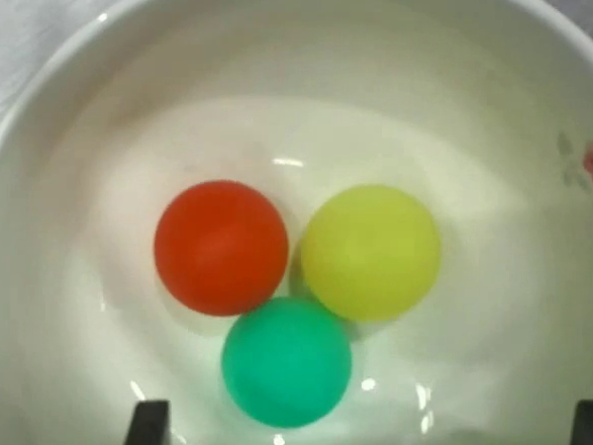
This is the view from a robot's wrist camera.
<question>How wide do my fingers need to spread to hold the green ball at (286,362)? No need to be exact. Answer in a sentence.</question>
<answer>The physical width of the green ball at (286,362) comes out to 4 cm.</answer>
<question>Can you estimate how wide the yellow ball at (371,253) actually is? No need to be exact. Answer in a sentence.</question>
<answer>The width across the yellow ball at (371,253) works out to 4 cm.</answer>
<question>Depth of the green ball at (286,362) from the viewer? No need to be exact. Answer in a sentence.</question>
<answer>The green ball at (286,362) is at a depth of 22 cm.</answer>
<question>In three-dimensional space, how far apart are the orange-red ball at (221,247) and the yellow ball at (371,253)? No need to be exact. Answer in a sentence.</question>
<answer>Taking depth into account, the orange-red ball at (221,247) and the yellow ball at (371,253) are 4 cm apart.</answer>
